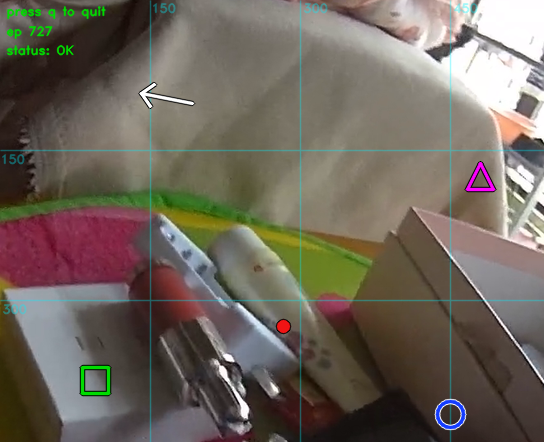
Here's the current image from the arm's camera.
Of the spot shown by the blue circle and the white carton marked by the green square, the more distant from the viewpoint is the spot shown by the blue circle.
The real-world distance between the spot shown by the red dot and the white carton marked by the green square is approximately 97 millimetres.
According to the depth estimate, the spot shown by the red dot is 257 millimetres from the camera.
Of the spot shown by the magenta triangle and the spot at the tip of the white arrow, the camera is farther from the spot shown by the magenta triangle.
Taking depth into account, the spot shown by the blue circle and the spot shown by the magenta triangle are 254 millimetres apart.
